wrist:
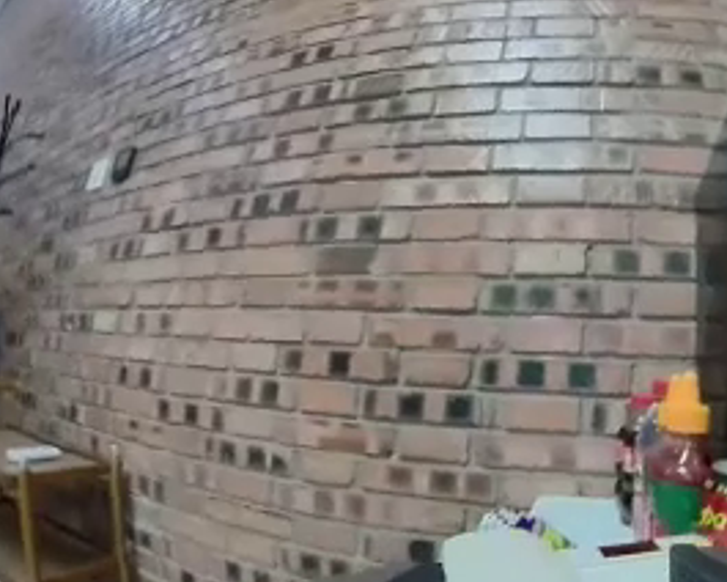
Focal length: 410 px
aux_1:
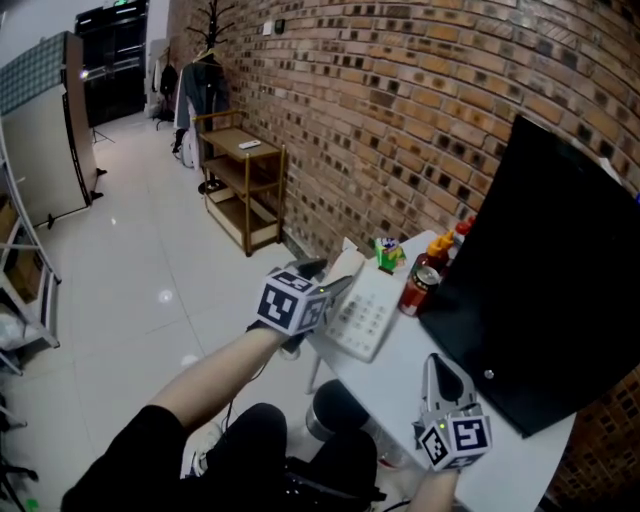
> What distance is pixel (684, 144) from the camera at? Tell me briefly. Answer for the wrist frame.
0.539 m from the camera.
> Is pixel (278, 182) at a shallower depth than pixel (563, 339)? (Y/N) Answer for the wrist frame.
N
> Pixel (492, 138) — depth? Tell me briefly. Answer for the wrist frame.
Around 0.709 m.
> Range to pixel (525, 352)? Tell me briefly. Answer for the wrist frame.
Depth: 0.590 m.
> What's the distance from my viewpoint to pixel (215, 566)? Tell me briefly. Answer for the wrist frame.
That's 0.809 m.
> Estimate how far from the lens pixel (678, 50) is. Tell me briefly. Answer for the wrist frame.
0.583 m.
